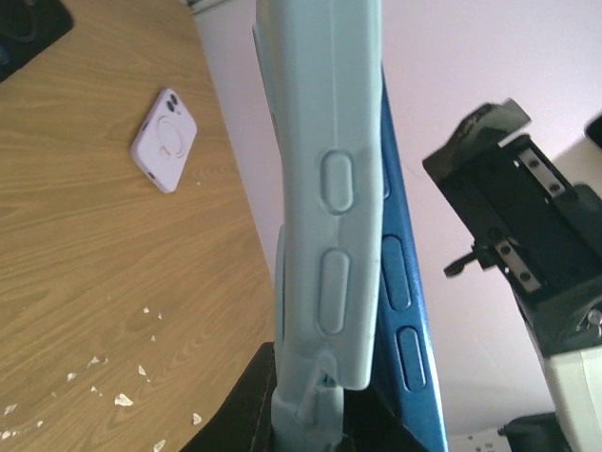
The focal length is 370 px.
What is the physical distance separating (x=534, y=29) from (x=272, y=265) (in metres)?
0.615

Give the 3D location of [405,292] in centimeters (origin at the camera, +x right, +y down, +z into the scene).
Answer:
(2.0, 1.3, 7.1)

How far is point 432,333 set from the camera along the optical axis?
0.762 meters

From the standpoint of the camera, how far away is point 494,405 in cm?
76.5

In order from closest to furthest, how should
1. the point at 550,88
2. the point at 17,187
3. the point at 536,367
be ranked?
the point at 17,187 < the point at 550,88 < the point at 536,367

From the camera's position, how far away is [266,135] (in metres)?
0.746

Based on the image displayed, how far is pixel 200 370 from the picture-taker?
0.468 m

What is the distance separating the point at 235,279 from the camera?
1.993 ft

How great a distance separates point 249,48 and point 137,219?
456mm

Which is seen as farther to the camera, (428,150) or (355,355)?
(428,150)

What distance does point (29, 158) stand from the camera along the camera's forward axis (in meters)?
0.314

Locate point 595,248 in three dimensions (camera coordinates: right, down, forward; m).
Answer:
(0.167, 0.013, 0.210)

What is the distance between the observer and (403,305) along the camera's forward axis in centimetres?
7.1

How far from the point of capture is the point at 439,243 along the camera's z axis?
71.9 centimetres

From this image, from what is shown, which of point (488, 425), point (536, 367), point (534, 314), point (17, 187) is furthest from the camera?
point (488, 425)

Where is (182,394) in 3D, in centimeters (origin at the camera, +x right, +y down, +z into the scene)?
(-13.8, 19.5, 42.6)

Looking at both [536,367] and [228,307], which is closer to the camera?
[228,307]

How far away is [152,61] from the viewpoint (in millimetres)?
519

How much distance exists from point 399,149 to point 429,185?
8.6 centimetres

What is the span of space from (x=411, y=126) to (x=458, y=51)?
14.2cm

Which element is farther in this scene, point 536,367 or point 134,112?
point 536,367

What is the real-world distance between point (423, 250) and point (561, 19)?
437 millimetres

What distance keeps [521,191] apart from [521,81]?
19.98 inches
